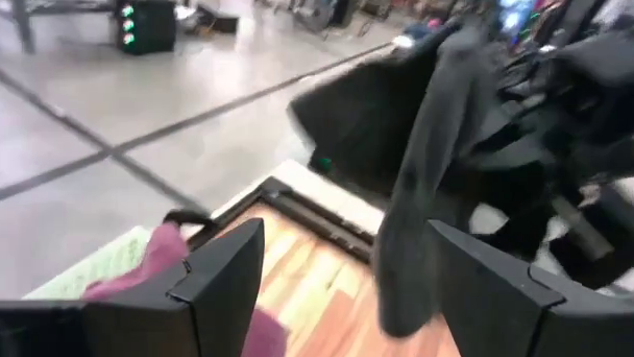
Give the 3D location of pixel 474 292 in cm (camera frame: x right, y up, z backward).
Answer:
(3.7, -2.7, -7.9)

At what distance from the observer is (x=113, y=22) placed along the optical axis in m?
3.047

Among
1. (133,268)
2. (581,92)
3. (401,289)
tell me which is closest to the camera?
(401,289)

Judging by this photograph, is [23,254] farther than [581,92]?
Yes

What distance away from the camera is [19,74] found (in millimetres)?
2347

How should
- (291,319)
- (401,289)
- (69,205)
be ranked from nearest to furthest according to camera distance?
(401,289), (291,319), (69,205)

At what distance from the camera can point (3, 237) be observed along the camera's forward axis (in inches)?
55.21

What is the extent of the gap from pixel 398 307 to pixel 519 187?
0.131 metres

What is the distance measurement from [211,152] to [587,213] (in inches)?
87.97

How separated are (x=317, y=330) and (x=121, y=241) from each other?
1.074 feet

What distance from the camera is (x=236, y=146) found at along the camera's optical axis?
2385 millimetres

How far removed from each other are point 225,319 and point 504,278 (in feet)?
0.194

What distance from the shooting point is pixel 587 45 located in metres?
0.213

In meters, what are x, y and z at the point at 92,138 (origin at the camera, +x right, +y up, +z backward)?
(-1.374, 0.246, -2.052)

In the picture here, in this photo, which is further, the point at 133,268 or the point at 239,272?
the point at 133,268

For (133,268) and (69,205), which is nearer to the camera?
(133,268)

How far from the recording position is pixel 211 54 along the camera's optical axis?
351.7cm

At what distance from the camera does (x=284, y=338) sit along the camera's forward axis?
0.319 m

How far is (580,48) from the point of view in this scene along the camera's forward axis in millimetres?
213

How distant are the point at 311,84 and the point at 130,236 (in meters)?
3.453

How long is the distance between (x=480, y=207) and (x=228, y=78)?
10.628ft

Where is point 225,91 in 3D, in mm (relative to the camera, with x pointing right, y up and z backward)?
(-804, 768, -2985)

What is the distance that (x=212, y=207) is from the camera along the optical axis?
1.869 m
